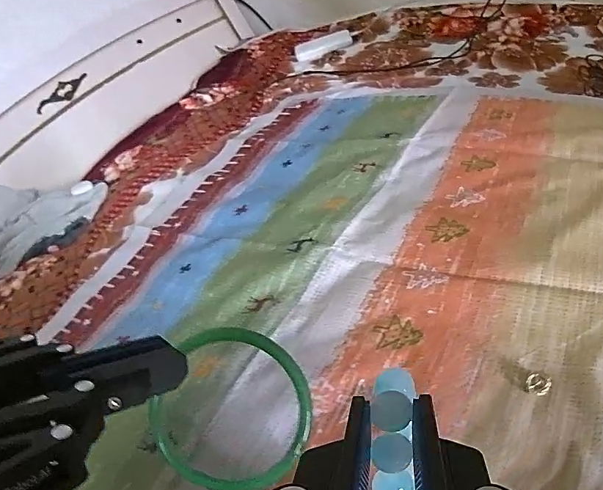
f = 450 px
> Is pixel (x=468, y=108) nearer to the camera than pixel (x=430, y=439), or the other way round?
Pixel (x=430, y=439)
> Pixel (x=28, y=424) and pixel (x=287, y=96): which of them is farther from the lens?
Pixel (x=287, y=96)
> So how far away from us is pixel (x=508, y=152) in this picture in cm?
About 51.2 centimetres
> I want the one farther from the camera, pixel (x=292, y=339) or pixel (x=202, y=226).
Pixel (x=202, y=226)
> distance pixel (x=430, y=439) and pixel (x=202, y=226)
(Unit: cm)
About 53.3 centimetres
